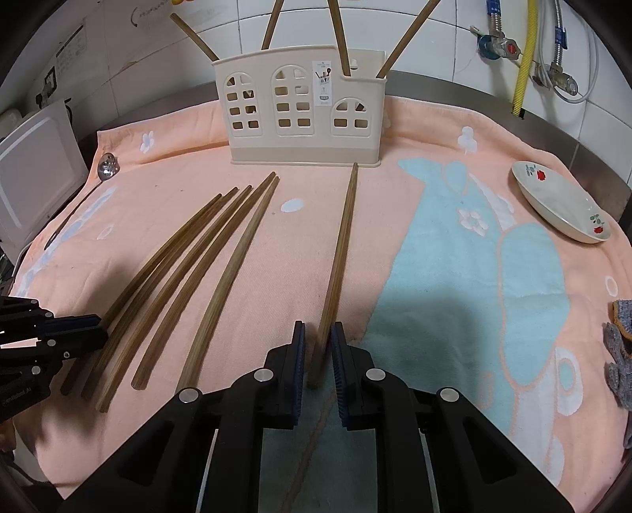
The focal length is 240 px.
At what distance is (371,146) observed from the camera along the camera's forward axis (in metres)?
0.246

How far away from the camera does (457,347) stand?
4.61 inches

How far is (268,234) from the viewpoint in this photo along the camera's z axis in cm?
18.8

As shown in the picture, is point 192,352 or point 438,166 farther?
point 438,166

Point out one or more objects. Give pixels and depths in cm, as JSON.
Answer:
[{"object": "lone chopstick", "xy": [341, 253], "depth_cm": 17.0}, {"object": "holder", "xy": [302, 115], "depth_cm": 22.4}]

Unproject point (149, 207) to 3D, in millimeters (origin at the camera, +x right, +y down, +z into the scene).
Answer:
(-198, -73, 235)

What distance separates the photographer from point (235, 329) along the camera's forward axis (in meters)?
0.133

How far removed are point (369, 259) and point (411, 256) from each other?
0.103 feet

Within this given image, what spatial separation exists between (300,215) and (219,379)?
0.143m

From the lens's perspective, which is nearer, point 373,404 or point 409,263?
point 373,404

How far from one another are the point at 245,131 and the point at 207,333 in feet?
0.779

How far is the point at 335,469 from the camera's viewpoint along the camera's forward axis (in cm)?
8.2

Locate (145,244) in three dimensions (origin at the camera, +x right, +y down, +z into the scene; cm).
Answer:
(-16.0, -2.3, 18.9)

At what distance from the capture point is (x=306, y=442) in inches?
3.60

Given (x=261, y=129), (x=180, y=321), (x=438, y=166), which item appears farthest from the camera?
(x=438, y=166)

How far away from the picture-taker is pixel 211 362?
119mm

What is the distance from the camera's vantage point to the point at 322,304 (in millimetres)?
143

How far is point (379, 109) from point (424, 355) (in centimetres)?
23.6
